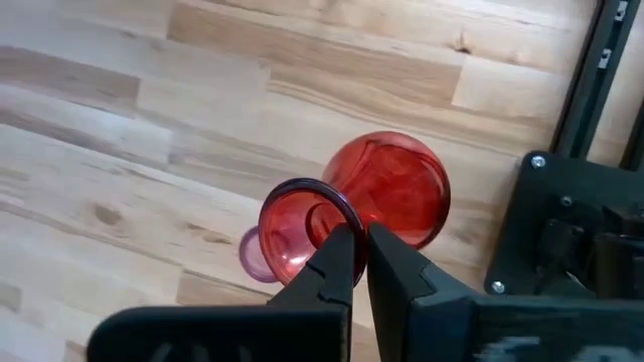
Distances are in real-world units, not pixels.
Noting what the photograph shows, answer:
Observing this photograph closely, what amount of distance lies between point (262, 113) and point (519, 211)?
24.3 cm

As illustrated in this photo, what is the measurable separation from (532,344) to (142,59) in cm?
39.9

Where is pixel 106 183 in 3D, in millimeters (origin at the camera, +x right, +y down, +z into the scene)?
(-243, 2, 354)

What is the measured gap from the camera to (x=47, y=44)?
0.36m

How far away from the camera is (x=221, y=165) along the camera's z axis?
329mm

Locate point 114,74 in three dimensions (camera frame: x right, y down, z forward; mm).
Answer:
(-229, -114, 345)

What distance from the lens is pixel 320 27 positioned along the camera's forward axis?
0.30 m

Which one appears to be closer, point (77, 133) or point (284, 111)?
point (284, 111)

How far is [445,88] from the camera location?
28.9 centimetres

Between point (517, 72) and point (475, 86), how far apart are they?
36 millimetres

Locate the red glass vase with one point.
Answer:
(387, 196)

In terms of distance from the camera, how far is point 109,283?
36.0 cm

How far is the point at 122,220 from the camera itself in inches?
13.89

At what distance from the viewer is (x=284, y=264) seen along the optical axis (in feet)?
0.41

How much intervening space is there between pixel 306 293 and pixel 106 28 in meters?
0.41

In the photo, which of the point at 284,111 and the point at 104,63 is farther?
the point at 104,63

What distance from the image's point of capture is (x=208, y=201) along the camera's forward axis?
0.33m
